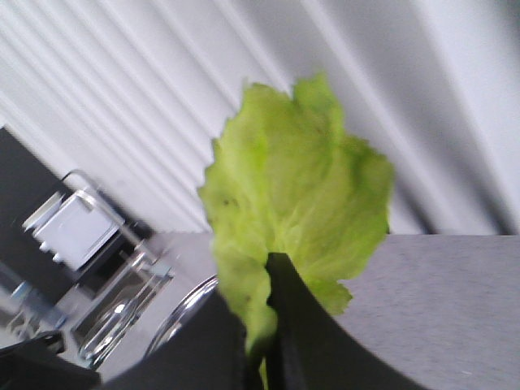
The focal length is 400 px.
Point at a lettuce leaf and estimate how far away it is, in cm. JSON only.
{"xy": [296, 187], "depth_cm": 10.5}
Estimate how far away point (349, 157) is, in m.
0.11
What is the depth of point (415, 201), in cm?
64.8
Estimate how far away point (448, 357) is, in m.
0.48
